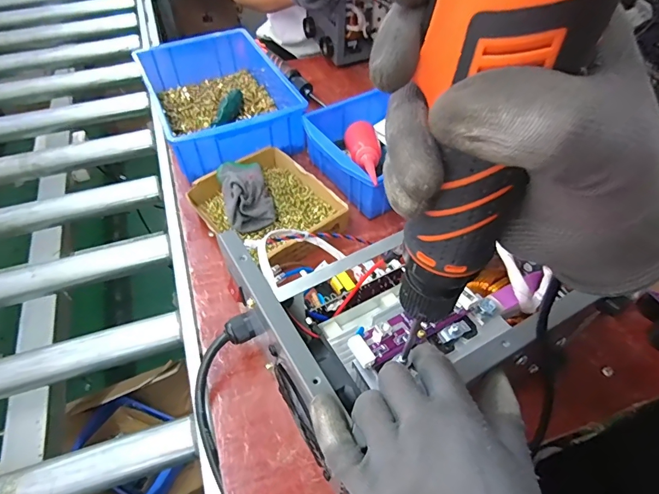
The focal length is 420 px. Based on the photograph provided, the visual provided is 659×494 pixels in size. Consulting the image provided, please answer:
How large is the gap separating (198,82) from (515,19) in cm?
80.3

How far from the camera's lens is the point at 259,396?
41.2 cm

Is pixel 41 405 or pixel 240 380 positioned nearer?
pixel 240 380

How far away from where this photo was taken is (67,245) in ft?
3.151

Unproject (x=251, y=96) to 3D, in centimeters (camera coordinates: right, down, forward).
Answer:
(-13.9, -26.7, 74.2)

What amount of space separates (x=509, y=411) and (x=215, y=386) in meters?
0.284

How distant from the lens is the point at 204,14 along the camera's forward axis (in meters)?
1.915

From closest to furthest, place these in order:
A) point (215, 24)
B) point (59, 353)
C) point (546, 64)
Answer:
point (546, 64) → point (59, 353) → point (215, 24)

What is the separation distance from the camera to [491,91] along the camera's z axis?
111 millimetres

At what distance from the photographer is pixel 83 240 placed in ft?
3.298

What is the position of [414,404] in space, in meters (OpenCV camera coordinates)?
(0.048, 0.090, 0.236)

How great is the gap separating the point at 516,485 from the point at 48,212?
780mm

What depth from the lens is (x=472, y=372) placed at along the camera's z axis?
277 mm

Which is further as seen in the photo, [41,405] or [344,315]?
[41,405]

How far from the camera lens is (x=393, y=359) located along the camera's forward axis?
0.298 m

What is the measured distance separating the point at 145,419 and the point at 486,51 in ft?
3.696

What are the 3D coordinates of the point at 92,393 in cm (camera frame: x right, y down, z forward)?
(-60.9, 37.8, 106.0)

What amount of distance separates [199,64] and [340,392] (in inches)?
27.92

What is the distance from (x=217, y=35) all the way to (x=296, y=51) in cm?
32.3

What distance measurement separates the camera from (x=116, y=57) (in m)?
1.149

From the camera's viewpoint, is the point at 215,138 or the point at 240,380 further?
the point at 215,138

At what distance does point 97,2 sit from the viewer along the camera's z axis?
1299mm

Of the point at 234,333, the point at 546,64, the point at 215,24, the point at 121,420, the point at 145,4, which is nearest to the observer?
the point at 546,64
